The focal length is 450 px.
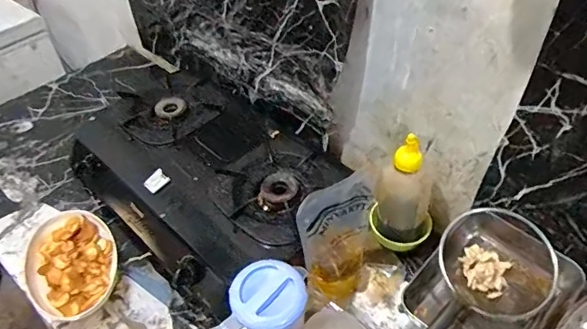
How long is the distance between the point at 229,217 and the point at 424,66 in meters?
0.410

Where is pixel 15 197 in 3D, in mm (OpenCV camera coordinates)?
(-570, 67, 928)

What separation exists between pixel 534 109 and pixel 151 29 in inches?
36.27

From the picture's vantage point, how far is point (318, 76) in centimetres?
83.2

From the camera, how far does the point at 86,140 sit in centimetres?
100.2

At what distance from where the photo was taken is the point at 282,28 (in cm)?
83.0

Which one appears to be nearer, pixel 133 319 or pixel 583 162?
pixel 583 162

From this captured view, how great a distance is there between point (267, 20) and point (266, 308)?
0.527 meters

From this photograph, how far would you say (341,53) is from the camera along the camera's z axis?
2.458 ft

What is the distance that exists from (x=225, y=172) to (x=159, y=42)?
1.779 feet

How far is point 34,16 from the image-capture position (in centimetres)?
129.0

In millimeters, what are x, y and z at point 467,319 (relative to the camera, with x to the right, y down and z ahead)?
(259, 231, 672)

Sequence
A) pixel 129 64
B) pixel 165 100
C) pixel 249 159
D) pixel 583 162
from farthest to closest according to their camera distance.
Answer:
pixel 129 64 > pixel 165 100 > pixel 249 159 > pixel 583 162

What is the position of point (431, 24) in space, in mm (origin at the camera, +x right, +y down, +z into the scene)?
(196, -199, 639)

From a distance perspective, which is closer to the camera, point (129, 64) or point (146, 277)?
point (146, 277)

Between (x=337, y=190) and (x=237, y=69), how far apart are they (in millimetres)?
453

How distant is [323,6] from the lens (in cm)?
73.7

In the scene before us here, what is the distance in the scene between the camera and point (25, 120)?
1.075 m

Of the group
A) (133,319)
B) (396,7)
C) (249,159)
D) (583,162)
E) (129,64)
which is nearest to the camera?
(583,162)

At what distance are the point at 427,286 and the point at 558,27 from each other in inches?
16.21

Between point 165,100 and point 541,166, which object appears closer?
point 541,166

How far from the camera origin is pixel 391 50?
2.328 ft

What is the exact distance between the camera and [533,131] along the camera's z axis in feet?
2.047
